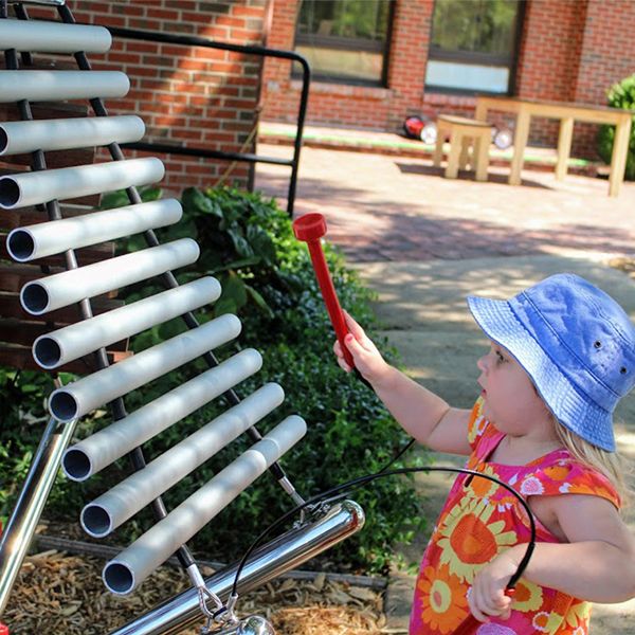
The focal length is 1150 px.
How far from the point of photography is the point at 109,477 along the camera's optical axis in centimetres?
358

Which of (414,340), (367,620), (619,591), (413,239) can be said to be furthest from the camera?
(413,239)

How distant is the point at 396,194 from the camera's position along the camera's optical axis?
36.5 ft

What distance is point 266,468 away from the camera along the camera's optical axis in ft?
6.81

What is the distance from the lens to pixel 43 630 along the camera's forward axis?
2865 mm

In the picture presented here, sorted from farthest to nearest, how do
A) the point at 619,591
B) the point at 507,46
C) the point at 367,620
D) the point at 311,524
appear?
1. the point at 507,46
2. the point at 367,620
3. the point at 311,524
4. the point at 619,591

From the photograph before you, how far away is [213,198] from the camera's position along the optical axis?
17.5 ft

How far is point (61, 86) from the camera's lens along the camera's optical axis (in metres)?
2.05

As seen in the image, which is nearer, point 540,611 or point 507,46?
point 540,611

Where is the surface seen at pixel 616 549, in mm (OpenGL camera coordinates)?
(437, -339, -1673)

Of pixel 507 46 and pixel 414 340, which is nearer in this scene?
pixel 414 340

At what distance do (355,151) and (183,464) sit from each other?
1277 cm

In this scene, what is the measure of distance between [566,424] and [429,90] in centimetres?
1521

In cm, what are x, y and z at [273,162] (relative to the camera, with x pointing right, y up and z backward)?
(-21, 76, -559)

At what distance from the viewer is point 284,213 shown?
6.11 metres

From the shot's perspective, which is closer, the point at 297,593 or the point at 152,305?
the point at 152,305

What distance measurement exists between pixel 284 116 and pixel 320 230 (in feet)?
45.7

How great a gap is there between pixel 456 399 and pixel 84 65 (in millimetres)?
2683

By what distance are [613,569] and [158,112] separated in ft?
20.3

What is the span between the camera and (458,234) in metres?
9.06

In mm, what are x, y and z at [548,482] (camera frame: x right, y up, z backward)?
(357, -254, -1771)

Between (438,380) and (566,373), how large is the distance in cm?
305

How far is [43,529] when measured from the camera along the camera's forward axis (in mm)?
3340
